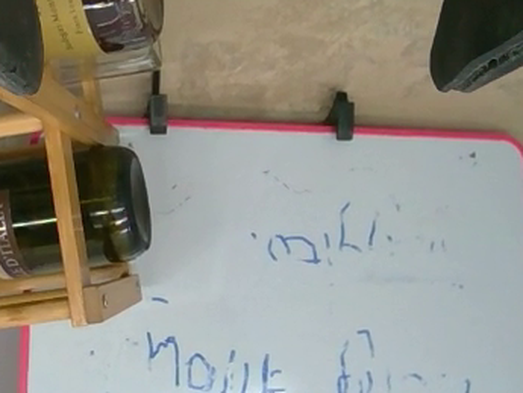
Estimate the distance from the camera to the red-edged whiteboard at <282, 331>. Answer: 51.2 centimeters.
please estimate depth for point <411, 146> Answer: 55.8 centimeters.
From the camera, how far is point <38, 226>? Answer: 36.9 centimeters.
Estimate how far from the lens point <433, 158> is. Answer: 56.1 centimeters.
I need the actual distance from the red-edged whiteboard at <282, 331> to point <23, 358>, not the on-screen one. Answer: 19.7 centimeters.
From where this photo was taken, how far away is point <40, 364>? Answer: 46.6 centimeters.
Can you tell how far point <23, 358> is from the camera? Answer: 46.6 centimeters.
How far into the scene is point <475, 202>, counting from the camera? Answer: 56.5 centimeters.
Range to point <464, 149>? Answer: 56.9 centimeters.
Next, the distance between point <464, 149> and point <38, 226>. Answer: 36.6 centimeters.
